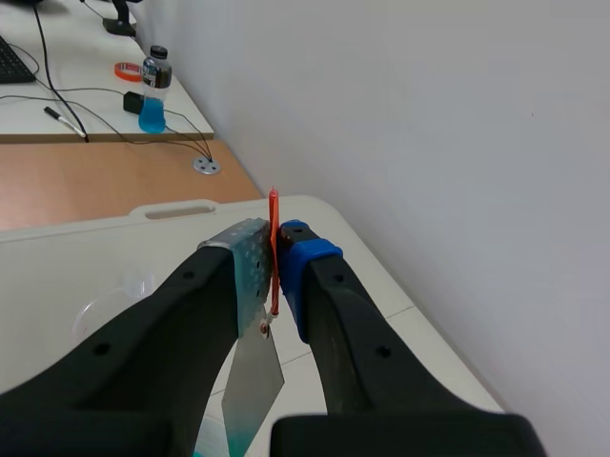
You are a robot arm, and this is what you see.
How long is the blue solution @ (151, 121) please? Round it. 0.09 m
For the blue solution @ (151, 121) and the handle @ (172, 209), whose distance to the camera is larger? the blue solution
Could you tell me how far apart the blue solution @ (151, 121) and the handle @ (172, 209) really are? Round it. 0.56 m
